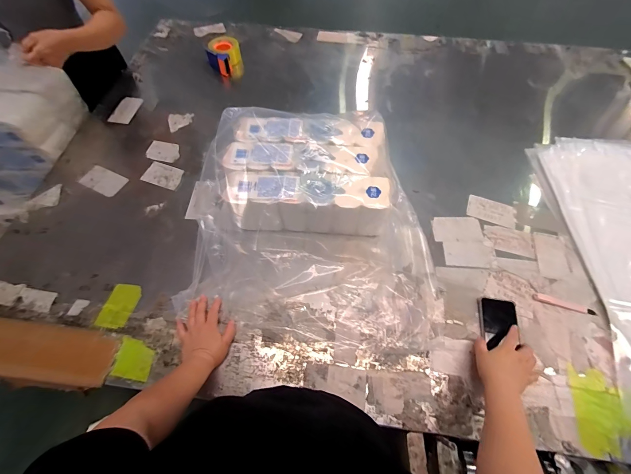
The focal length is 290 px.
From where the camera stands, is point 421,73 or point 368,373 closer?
point 368,373

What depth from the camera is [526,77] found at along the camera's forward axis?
1024mm

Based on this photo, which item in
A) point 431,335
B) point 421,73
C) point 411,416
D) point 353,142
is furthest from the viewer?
point 421,73

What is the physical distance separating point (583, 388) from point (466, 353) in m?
0.230

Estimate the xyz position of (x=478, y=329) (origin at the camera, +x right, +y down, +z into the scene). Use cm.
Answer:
(35.9, 20.4, 62.9)

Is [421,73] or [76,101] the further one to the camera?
[421,73]

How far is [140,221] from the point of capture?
76.7 centimetres

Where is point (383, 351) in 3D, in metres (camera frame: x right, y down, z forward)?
(0.146, 0.246, 0.614)

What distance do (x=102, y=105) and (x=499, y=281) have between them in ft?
4.314

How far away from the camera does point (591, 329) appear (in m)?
0.633

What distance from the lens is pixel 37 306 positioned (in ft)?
2.087

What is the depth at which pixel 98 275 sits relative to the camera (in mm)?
686

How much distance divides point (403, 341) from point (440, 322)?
0.316 ft

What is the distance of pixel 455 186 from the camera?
83.2 centimetres

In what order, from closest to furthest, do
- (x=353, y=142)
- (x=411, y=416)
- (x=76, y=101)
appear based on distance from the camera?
(x=411, y=416)
(x=353, y=142)
(x=76, y=101)

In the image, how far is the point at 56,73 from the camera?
0.811 meters

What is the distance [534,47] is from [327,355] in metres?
1.422

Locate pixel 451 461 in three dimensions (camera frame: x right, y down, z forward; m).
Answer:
(0.248, 0.409, 0.521)

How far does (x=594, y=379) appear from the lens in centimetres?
58.5

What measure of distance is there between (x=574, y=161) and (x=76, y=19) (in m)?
1.568

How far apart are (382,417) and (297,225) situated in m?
0.461

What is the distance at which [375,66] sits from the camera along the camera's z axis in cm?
108.2
